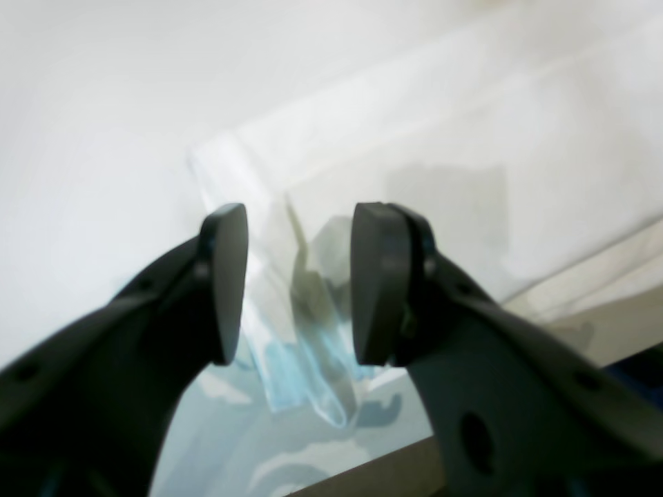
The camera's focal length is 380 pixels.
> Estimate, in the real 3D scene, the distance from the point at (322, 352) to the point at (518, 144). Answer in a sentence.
The real-world distance between the point at (322, 352) and the point at (518, 144) is approximately 5.0 inches.
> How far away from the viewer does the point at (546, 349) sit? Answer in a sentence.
In camera coordinates, the point at (546, 349) has a depth of 2.6 inches.
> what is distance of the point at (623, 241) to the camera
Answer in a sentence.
Measured from the camera, the point at (623, 241) is 7.4 inches away.
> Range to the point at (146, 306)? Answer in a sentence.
The distance between the lens and the point at (146, 306) is 2.9 inches.
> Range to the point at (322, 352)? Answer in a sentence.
From the viewpoint of this photo, the point at (322, 352) is 6.8 inches away.
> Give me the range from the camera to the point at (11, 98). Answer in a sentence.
The z-distance from the camera to the point at (11, 98) is 5.1 inches.
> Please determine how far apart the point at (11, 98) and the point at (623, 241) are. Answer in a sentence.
The actual distance between the point at (11, 98) and the point at (623, 241) is close to 10.6 inches.
